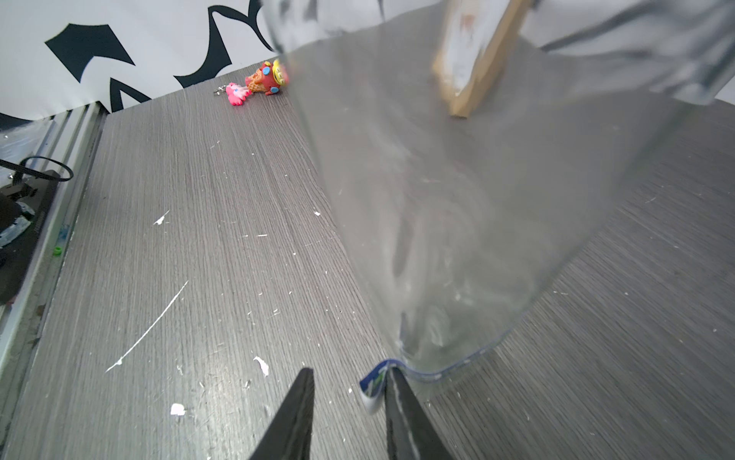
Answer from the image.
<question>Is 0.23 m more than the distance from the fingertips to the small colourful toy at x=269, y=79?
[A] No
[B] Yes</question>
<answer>A</answer>
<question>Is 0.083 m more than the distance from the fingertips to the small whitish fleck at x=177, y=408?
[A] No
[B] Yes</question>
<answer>A</answer>
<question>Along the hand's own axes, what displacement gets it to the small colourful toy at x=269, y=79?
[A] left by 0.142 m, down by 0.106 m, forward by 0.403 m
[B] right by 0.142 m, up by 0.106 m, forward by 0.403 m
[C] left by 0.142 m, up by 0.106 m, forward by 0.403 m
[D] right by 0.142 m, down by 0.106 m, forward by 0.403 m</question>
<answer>C</answer>
